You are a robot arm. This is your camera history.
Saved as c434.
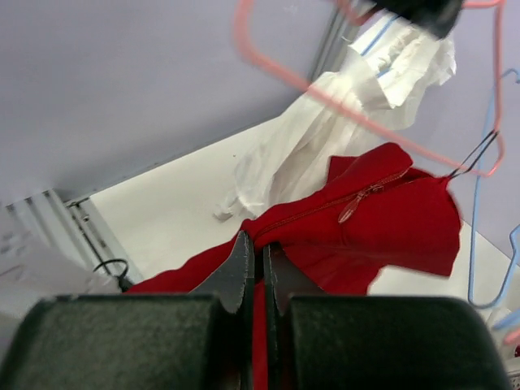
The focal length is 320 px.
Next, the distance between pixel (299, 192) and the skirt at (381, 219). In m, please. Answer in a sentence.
Pixel (299, 192) and the skirt at (381, 219) are 0.270 metres apart.
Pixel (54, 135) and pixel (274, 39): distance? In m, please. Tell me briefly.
Straight-line distance, pixel (54, 135) to pixel (274, 39): 0.483 metres.
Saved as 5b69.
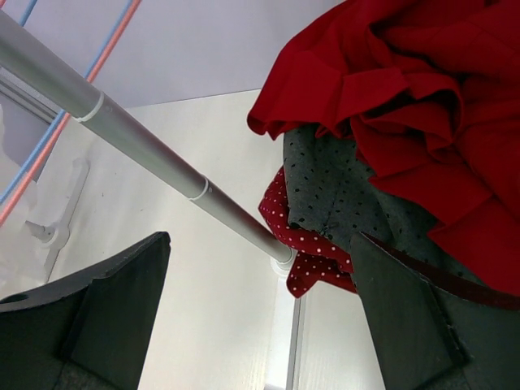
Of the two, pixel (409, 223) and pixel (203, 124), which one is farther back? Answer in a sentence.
Comparing pixel (203, 124) and pixel (409, 223), the more distant object is pixel (203, 124).
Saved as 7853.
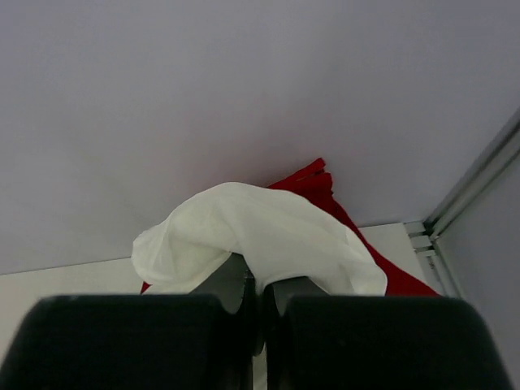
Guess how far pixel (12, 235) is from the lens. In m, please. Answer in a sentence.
In camera coordinates, pixel (12, 235) has a depth of 0.447 metres.
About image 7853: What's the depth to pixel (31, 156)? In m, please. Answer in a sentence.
Seen from the camera, pixel (31, 156) lies at a depth of 0.325 metres.
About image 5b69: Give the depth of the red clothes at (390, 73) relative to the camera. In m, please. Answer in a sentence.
From the lens, the red clothes at (390, 73) are about 0.308 metres away.
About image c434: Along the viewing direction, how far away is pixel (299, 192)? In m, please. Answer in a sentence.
The camera depth at pixel (299, 192) is 0.421 metres.
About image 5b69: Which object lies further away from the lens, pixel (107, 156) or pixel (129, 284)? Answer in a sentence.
Ranking pixel (107, 156) and pixel (129, 284) by depth, the farther comes out as pixel (107, 156).
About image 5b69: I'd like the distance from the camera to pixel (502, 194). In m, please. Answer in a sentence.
Measured from the camera, pixel (502, 194) is 0.280 metres away.
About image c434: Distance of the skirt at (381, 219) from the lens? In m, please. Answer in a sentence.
In camera coordinates, the skirt at (381, 219) has a depth of 0.152 metres.
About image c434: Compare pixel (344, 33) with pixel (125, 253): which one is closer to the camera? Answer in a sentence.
In the depth comparison of pixel (344, 33) and pixel (125, 253), the closer one is pixel (125, 253).
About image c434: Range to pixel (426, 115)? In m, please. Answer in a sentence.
From the look of it, pixel (426, 115) is 0.757 metres from the camera.
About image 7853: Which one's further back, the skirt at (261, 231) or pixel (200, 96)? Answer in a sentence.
In terms of distance to the camera, between the skirt at (261, 231) and pixel (200, 96) the larger belongs to pixel (200, 96).
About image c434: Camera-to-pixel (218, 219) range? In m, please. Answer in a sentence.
The camera's distance to pixel (218, 219) comes out to 0.643 metres.
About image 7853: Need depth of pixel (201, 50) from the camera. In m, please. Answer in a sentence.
The camera sees pixel (201, 50) at a depth of 0.257 metres.
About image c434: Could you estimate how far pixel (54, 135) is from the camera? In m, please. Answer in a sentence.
The distance between the lens and pixel (54, 135) is 0.513 metres.
